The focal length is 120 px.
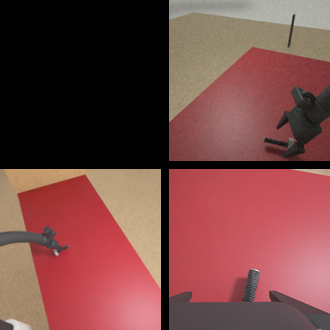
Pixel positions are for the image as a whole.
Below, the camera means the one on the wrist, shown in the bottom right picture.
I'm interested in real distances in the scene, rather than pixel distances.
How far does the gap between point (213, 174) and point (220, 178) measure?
0.105ft

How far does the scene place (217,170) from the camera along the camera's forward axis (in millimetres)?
402

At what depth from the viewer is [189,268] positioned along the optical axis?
0.23 m

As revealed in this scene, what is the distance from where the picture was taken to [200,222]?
0.936 ft

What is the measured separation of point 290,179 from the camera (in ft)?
1.24

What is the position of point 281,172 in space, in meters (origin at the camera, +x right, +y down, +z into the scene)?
(0.097, -0.245, 0.398)

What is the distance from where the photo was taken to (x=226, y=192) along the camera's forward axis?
34.3 centimetres

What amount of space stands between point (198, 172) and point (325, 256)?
443 millimetres

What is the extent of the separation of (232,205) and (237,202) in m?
0.02

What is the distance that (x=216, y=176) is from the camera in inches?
15.13

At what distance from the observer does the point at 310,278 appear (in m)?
0.23

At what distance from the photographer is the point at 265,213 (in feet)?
1.00

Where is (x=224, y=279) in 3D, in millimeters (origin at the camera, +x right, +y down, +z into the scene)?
(-46, 54, 220)

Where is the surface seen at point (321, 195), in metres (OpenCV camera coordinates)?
(0.185, -0.143, 0.343)

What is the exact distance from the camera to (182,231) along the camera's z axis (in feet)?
0.89
